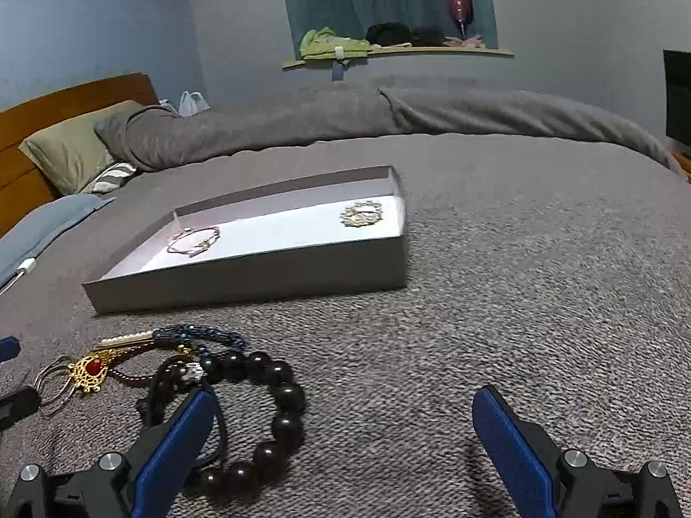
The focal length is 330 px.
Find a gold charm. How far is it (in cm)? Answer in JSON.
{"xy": [359, 214], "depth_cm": 31.4}
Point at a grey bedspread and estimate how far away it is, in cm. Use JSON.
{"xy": [574, 277], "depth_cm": 18.2}
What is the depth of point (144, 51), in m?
1.351
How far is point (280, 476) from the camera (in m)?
0.126
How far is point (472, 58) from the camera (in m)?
1.663
